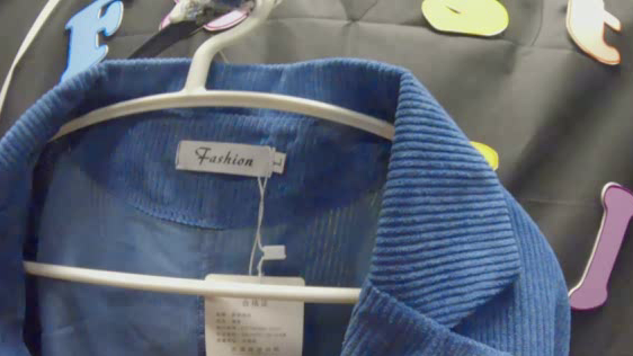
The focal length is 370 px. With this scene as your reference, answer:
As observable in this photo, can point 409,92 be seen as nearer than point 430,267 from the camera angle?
No

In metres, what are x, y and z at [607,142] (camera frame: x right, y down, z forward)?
(0.592, -0.126, 0.571)

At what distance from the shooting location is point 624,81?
0.59 meters

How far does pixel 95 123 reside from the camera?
172 mm

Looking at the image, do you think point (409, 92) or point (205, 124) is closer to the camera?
point (409, 92)

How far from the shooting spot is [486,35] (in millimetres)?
656

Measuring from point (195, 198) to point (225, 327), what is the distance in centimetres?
7.4

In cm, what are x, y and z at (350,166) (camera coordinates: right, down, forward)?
(1.6, -0.7, 17.3)

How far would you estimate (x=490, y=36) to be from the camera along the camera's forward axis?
25.83 inches

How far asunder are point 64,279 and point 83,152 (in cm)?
8.0

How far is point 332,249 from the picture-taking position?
169 millimetres

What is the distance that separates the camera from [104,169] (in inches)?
6.92

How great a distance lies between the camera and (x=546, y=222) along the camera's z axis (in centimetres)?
55.9

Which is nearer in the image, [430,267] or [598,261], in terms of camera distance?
[430,267]

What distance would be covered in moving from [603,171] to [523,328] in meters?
0.66

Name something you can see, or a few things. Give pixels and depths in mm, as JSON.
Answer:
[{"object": "jacket", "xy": [449, 287], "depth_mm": 124}, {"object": "paper tag", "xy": [252, 350], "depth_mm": 160}]

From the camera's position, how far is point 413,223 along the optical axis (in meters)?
0.13

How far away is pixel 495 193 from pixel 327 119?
85 mm
